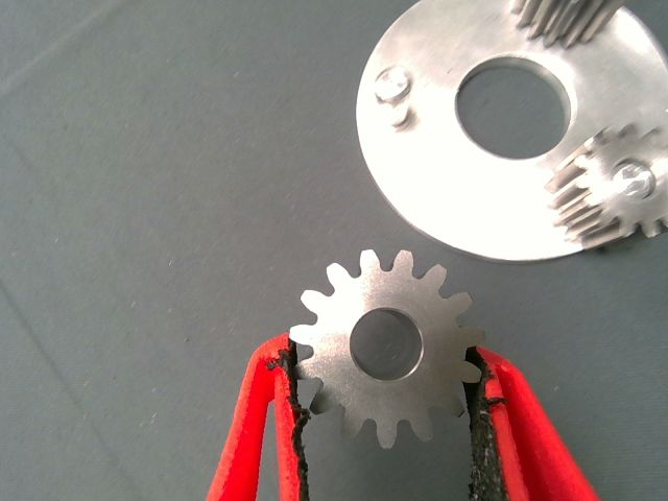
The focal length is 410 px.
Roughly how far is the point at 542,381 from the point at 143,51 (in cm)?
24.8

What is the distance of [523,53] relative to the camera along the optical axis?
187 millimetres

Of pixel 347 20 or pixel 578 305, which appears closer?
pixel 578 305

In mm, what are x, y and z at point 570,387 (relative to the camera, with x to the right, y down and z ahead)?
(93, 54, 164)

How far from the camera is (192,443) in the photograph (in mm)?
170

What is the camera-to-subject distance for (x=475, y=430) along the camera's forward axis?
0.078m

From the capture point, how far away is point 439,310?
0.083m

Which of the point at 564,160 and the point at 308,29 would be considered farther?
the point at 308,29

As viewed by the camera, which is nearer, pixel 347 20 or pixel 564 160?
pixel 564 160

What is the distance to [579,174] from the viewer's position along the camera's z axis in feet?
0.505

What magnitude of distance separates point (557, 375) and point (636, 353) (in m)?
0.033

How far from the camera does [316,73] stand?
0.200 meters

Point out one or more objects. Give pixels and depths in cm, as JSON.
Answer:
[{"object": "stud", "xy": [394, 86], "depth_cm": 16.1}, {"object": "disc", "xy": [438, 199], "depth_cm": 17.7}]

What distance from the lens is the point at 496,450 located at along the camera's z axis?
0.068m

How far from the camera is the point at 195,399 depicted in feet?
0.569

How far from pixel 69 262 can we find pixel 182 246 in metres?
0.056

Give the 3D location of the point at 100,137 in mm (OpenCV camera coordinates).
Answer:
(-121, -59, 202)

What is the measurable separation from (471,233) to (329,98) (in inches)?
3.67
